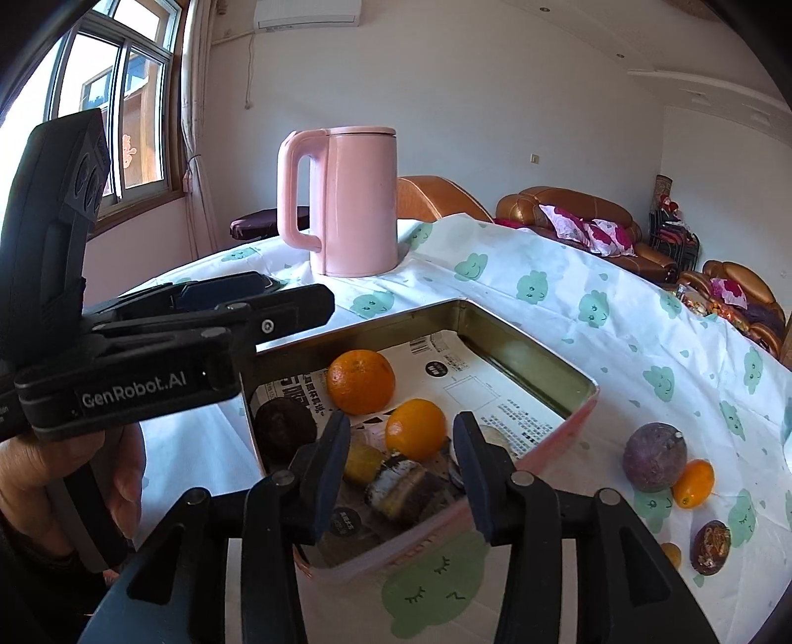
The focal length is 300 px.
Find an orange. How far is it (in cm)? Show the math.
Location: (361, 381)
Edge pixels: (327, 386), (394, 377)
Apparent size = sqrt((394 - 327)^2 + (386 - 377)^2) = 68 px
Actual size: about 4.6 cm
Depth = focal length * actual size / apparent size = 300 * 4.6 / 68 = 20.3 cm
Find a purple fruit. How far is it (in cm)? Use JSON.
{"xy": [647, 459], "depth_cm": 13.3}
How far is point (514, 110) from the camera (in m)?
2.02
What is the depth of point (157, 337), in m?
0.07
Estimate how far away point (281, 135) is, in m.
1.74
